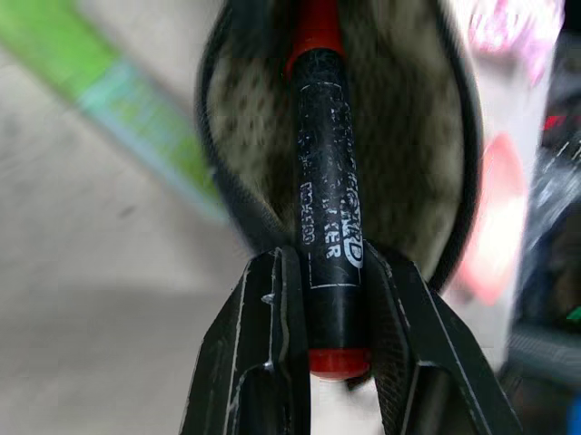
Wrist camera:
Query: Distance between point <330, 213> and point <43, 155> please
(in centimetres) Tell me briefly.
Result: About 10.4 cm.
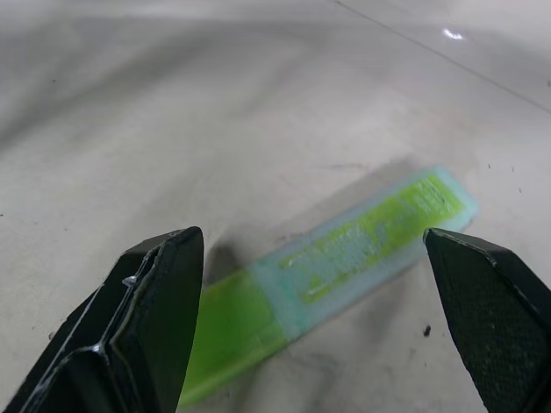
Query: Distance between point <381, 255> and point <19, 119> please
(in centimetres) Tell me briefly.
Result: About 14.3 cm.
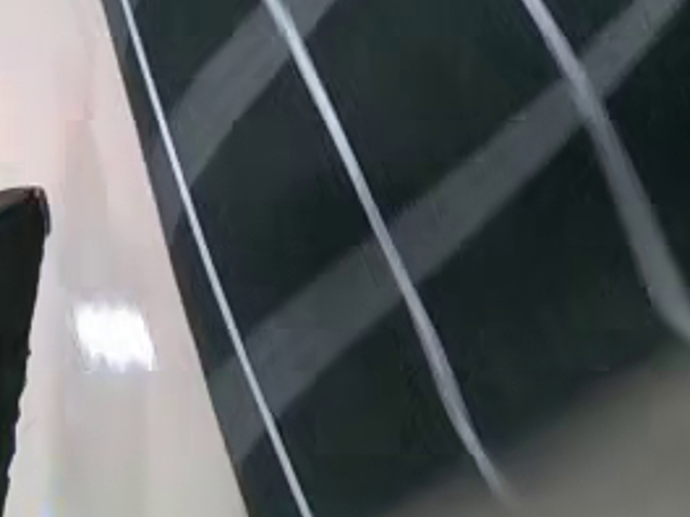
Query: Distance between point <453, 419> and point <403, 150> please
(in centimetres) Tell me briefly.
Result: About 3.1 cm.
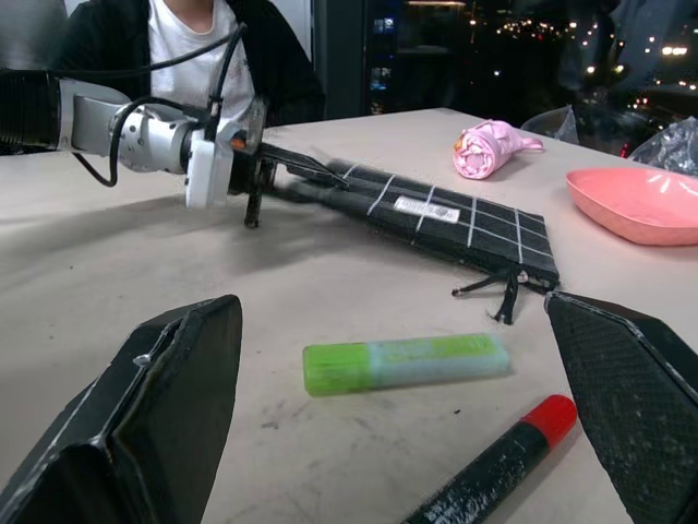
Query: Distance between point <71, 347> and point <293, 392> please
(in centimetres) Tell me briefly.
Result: About 14.2 cm.
